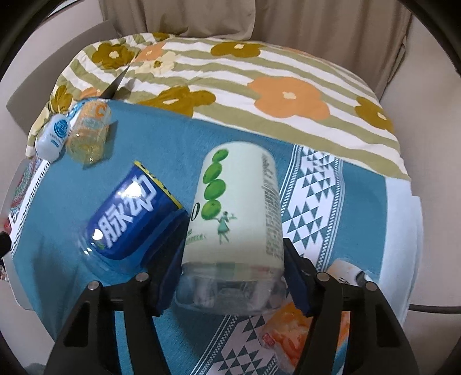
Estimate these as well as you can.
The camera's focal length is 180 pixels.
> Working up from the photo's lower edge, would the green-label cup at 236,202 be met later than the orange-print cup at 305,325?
yes
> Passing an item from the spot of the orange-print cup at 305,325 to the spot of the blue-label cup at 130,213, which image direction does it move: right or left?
left
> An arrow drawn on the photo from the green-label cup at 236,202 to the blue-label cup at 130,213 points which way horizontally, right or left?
left
